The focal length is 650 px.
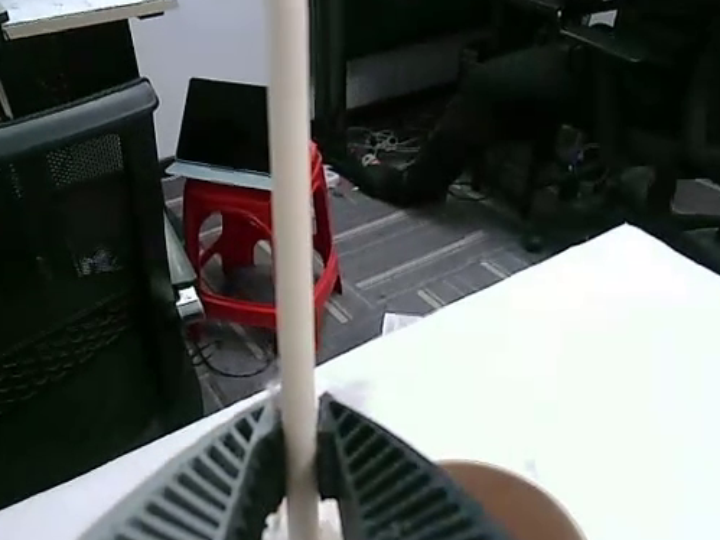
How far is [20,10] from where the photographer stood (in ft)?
3.225

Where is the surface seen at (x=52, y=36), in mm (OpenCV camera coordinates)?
(-492, -373, 1026)

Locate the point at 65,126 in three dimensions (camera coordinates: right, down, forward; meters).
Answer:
(-0.194, -0.095, 0.422)

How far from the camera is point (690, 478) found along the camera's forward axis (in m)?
0.419

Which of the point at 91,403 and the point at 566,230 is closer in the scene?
the point at 91,403

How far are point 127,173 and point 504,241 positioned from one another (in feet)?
3.382

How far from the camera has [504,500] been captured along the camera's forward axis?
0.796 ft

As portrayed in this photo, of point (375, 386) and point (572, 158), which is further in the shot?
point (572, 158)

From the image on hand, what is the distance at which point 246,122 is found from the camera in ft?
3.398

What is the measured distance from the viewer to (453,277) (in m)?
1.315

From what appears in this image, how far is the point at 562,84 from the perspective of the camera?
50.29 inches

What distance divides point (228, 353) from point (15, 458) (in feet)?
1.721

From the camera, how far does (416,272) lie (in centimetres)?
132.2

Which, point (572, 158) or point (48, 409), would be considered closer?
point (48, 409)

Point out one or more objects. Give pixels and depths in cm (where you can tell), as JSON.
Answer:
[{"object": "red plastic stool", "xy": [247, 234]}, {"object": "black mesh chair", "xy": [10, 270]}, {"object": "tan paper cup", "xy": [527, 527]}, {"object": "pale round wooden chopstick", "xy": [286, 155], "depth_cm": 11.0}]

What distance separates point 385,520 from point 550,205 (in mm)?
1457

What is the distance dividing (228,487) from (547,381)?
1.294 feet

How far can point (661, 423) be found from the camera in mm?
448
